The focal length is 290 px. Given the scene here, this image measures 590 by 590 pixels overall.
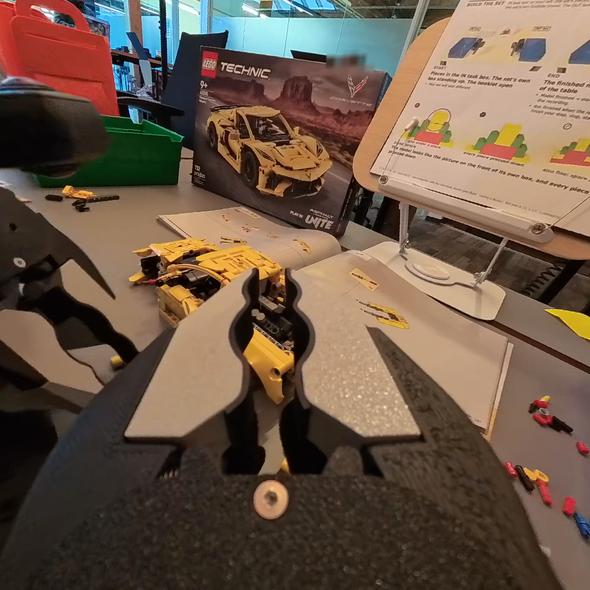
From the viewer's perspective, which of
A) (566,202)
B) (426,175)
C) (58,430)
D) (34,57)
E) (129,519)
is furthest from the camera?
(34,57)

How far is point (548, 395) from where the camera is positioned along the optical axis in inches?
12.50

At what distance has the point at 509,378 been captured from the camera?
1.074 ft

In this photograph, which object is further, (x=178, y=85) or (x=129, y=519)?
(x=178, y=85)

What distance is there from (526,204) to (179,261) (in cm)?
40.1

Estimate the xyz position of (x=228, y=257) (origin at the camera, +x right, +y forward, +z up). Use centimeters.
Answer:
(-6.7, 28.1, 3.7)

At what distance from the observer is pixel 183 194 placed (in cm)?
61.9

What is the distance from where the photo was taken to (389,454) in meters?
0.061

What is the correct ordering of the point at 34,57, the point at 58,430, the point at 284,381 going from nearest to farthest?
the point at 58,430 → the point at 284,381 → the point at 34,57

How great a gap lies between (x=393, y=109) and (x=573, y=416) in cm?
43.8

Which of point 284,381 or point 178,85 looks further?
point 178,85

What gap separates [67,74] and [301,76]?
82.5cm

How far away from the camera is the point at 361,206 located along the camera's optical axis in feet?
7.319

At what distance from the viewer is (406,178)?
424 mm

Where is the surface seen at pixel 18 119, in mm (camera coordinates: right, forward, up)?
(-100, 98, 63)

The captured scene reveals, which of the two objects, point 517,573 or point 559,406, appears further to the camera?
point 559,406

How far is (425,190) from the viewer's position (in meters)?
0.396

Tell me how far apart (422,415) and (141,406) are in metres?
0.067

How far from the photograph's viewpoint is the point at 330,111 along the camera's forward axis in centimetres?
49.3

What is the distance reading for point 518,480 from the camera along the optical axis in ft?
0.739

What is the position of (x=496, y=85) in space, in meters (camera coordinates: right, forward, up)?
(0.246, 0.380, 0.258)

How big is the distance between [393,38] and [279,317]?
15.012 ft
